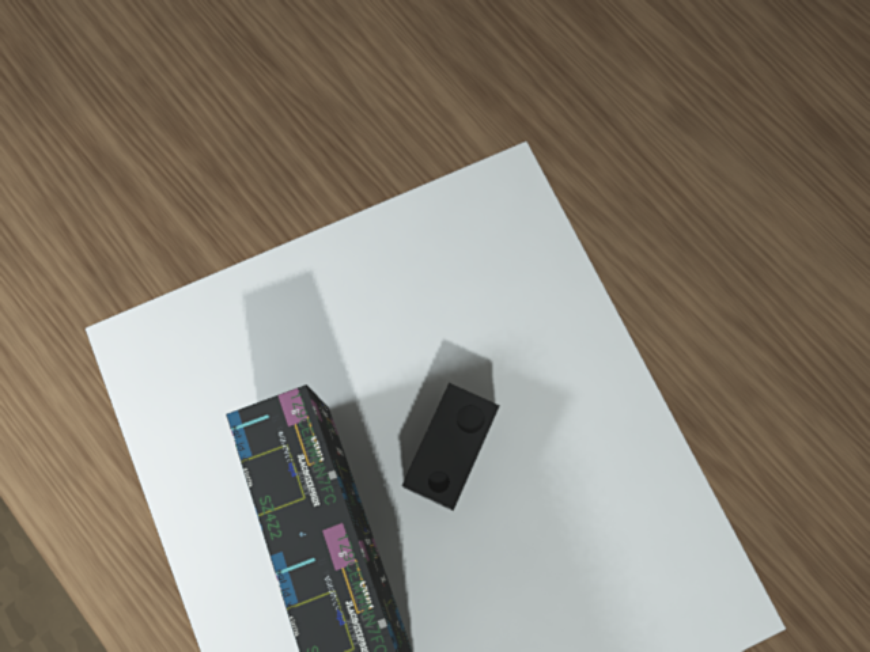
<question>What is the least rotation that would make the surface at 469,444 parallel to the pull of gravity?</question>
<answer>90 deg</answer>
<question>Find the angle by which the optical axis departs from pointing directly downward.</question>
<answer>14 deg</answer>
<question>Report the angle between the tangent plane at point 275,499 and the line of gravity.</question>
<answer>90 deg</answer>
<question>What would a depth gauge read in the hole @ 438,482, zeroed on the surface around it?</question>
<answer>0.3 in</answer>
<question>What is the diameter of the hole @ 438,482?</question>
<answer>0.6 in</answer>
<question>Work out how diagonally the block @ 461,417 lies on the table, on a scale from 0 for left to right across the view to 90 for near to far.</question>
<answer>65 deg</answer>
